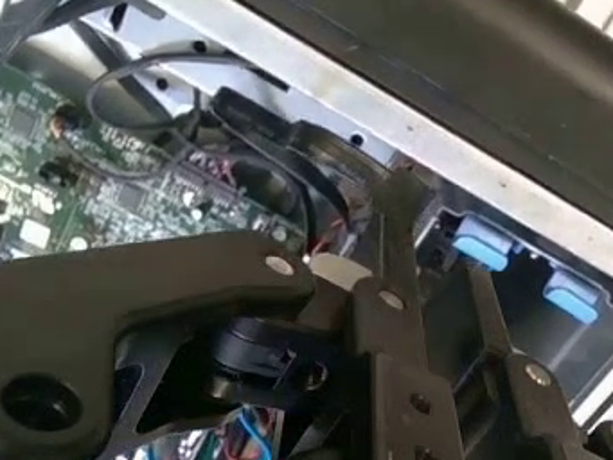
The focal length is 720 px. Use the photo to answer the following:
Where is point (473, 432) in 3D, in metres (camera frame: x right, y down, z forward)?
(0.029, 0.036, 0.121)

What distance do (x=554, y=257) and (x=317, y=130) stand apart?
103mm

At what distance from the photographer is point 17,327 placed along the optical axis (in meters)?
0.08

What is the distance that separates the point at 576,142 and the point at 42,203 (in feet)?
0.96

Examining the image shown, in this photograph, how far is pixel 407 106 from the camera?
0.18 metres

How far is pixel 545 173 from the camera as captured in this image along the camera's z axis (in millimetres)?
180

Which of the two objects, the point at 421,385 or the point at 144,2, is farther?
the point at 144,2

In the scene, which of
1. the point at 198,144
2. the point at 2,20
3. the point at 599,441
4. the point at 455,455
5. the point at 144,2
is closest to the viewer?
the point at 455,455

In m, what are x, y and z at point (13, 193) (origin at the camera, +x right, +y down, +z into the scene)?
(-0.148, -0.018, 0.387)

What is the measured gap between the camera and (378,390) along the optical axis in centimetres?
9.2

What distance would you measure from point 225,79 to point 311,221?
0.336 ft

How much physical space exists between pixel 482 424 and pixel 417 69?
0.09m

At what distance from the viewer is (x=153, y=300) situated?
94mm

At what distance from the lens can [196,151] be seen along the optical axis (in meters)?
0.36

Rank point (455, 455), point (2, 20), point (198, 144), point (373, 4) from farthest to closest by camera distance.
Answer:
point (198, 144) → point (2, 20) → point (373, 4) → point (455, 455)

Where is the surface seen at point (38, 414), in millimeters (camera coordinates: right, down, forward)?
(-26, 18, 73)

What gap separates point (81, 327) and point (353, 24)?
0.388 feet

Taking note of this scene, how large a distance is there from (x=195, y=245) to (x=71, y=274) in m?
0.02

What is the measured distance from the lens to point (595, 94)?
17.3cm

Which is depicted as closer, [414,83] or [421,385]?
[421,385]

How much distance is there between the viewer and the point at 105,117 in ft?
1.21

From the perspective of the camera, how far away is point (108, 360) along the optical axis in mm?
79
